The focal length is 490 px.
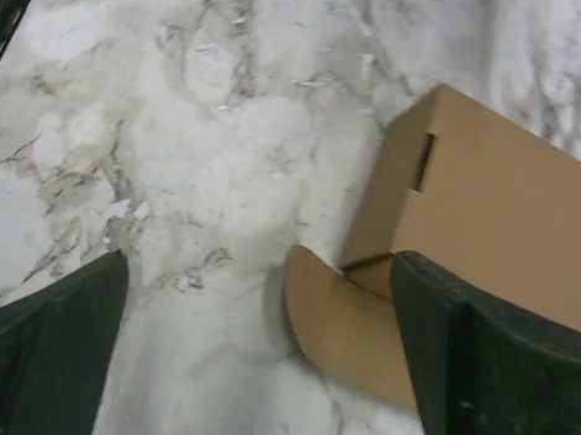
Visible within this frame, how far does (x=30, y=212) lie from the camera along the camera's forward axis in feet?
0.68

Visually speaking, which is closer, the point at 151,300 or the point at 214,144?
the point at 151,300

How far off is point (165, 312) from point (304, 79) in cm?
14.3

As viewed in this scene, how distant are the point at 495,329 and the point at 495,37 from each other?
11.32 inches

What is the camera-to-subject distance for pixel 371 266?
0.700ft

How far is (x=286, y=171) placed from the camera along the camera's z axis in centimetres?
24.9

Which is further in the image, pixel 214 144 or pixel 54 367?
pixel 214 144

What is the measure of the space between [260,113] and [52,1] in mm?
117

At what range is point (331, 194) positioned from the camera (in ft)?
0.83

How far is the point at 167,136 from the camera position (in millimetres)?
234

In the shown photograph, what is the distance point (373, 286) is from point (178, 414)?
10.4cm

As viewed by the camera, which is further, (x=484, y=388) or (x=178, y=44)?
(x=178, y=44)

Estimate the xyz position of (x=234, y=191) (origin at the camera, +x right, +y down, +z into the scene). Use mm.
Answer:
(-27, -13, 238)

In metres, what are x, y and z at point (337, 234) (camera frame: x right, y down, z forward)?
(0.024, 0.009, 0.249)

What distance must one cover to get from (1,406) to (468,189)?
0.19 metres

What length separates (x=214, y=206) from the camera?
23.3cm

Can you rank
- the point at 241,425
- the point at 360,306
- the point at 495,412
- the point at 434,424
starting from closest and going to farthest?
the point at 495,412
the point at 434,424
the point at 241,425
the point at 360,306

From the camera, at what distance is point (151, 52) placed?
24.2cm

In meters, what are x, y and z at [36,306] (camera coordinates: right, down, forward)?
(-0.051, 0.018, 0.097)

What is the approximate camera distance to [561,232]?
0.739ft

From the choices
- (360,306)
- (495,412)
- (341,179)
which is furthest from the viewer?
(341,179)

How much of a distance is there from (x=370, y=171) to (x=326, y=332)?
91mm

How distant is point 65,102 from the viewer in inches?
8.80
